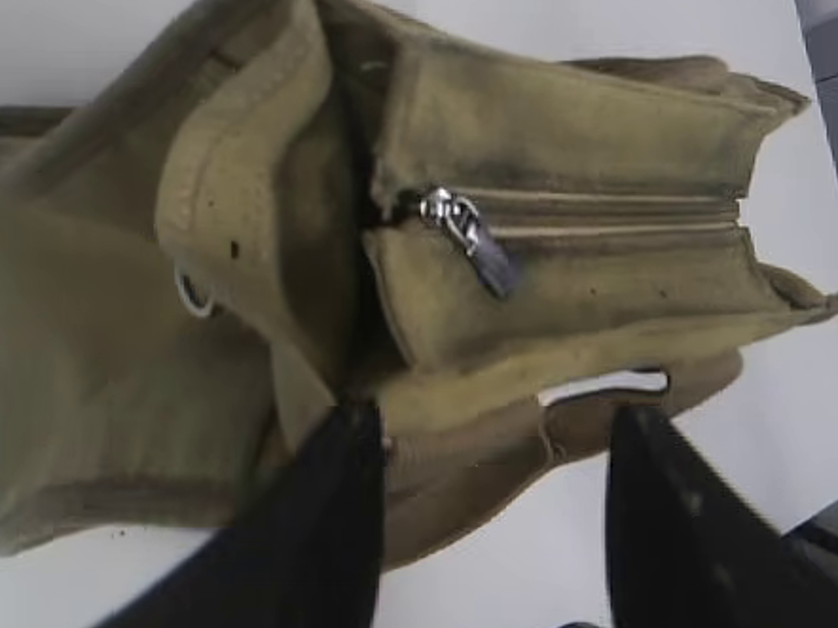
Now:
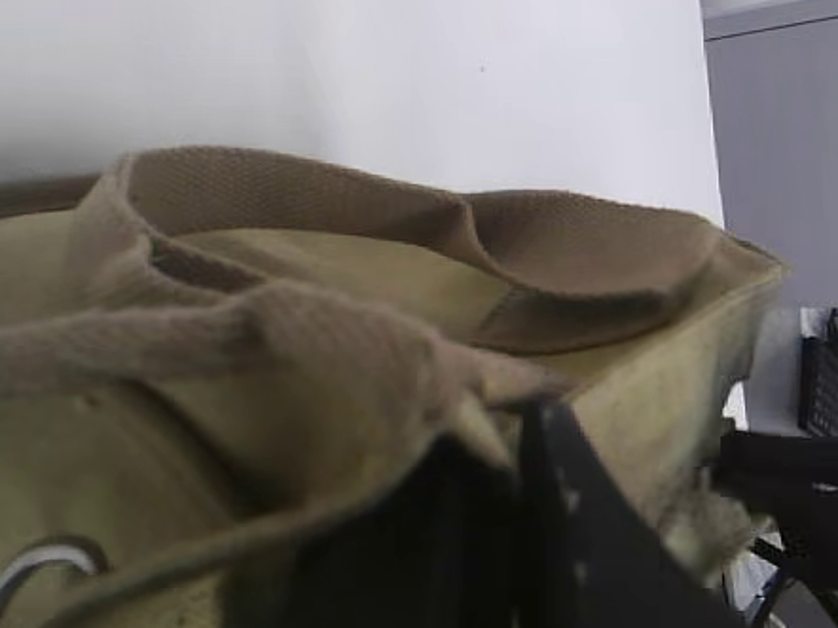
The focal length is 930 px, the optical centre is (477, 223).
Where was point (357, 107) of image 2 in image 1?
hidden
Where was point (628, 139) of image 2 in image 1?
hidden
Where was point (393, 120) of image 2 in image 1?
hidden
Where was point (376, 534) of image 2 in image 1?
on the gripper
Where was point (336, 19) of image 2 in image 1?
out of view
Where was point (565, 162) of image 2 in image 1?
hidden
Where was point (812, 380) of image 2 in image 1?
out of view
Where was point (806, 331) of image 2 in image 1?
out of view
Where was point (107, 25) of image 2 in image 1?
out of view
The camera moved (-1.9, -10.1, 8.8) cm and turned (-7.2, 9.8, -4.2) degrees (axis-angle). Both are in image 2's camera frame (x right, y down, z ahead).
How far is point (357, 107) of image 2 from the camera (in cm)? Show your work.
In image 1: hidden, so can't triangulate
Depth ~ 39.2 cm
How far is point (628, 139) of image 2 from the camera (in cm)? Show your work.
In image 1: hidden, so can't triangulate
Depth ~ 58.0 cm
